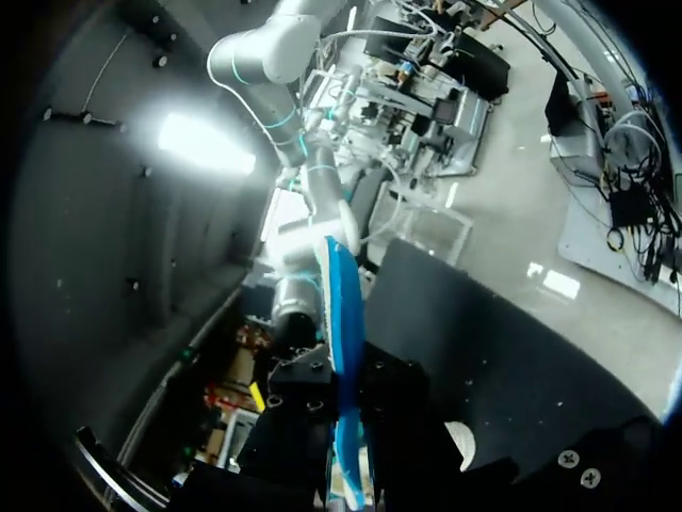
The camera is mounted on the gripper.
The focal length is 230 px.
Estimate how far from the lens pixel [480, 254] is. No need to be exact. I'd say 125 cm.
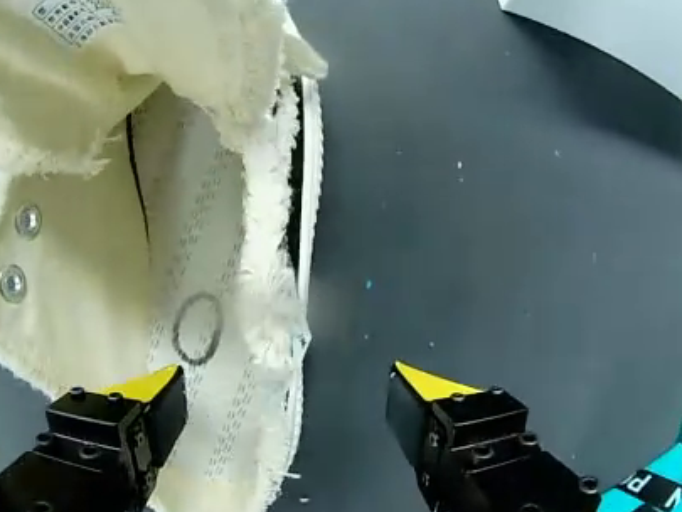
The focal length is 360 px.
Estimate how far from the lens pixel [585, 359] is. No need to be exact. I'd say 19 cm.
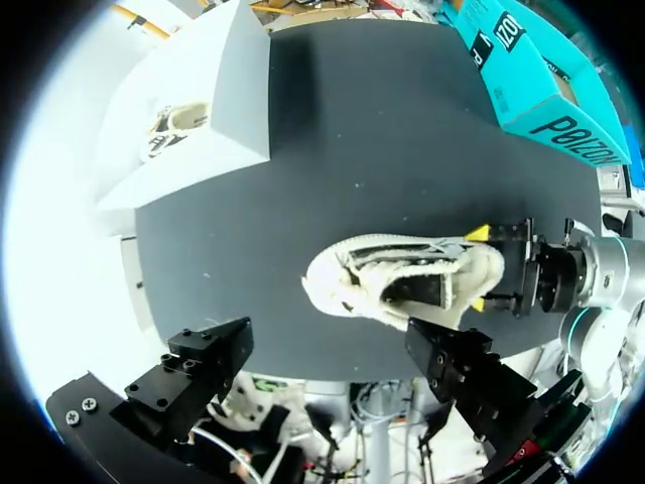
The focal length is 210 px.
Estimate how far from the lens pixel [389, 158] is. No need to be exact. I'd say 26 cm.
